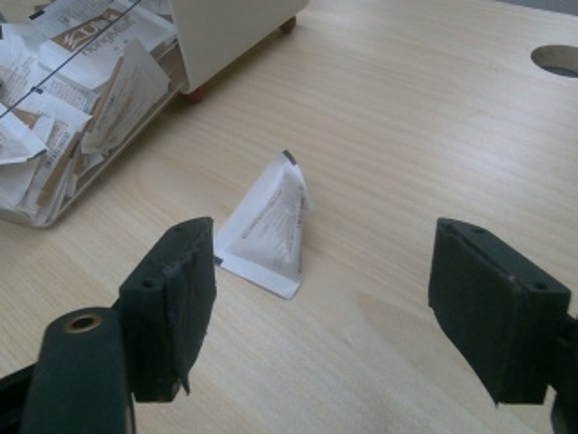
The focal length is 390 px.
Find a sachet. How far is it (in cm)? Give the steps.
Location: (270, 225)
Edge pixels: (247, 279), (300, 173)
Size in pixels = sqrt((300 - 247)^2 + (279 - 173)^2) = 119 px
Physical size: about 5.8 cm
Distance = focal length * physical size / size in pixels = 390 * 5.8 / 119 = 19.0 cm
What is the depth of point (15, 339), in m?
0.17
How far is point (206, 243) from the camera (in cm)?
9.2
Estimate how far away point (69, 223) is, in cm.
21.0
